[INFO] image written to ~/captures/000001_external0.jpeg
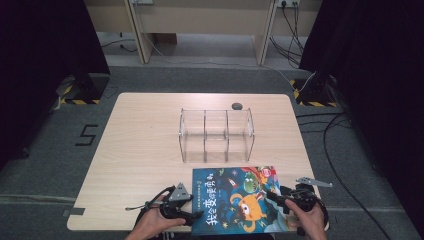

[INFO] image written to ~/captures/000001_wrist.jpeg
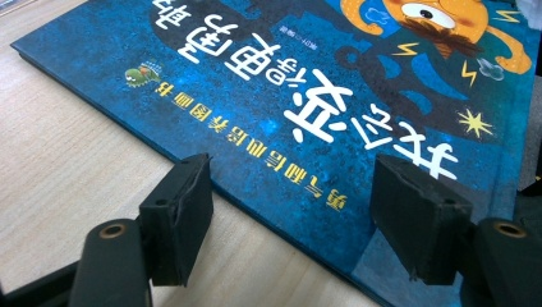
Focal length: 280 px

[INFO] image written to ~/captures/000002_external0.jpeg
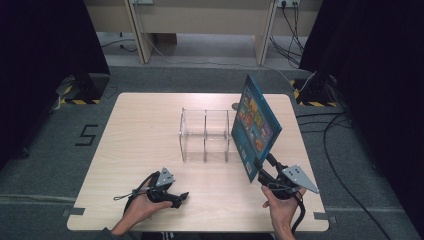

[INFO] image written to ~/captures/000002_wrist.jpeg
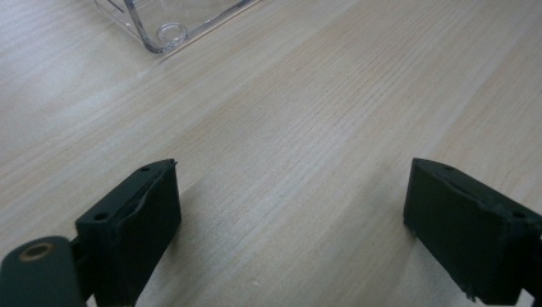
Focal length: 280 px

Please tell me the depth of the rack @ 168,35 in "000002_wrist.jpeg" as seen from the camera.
approx. 15.8 centimeters
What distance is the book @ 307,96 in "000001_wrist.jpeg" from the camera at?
approx. 13.6 centimeters
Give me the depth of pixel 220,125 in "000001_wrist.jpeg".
approx. 10.3 centimeters
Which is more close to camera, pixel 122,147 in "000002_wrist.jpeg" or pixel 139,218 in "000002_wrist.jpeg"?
pixel 139,218 in "000002_wrist.jpeg"
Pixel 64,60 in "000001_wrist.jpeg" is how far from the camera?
approx. 12.2 centimeters
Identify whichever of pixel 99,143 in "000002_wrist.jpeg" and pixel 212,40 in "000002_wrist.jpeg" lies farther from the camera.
pixel 212,40 in "000002_wrist.jpeg"
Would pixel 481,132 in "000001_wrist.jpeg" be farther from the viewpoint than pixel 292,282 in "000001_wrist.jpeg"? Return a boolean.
true
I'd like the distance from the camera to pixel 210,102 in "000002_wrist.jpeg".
approx. 13.6 centimeters
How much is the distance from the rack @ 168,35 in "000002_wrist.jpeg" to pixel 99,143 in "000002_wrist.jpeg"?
approx. 7.5 centimeters
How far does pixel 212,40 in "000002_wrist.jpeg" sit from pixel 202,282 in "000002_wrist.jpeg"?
approx. 12.7 centimeters
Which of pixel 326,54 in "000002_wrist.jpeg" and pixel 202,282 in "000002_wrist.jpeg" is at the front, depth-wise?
pixel 202,282 in "000002_wrist.jpeg"
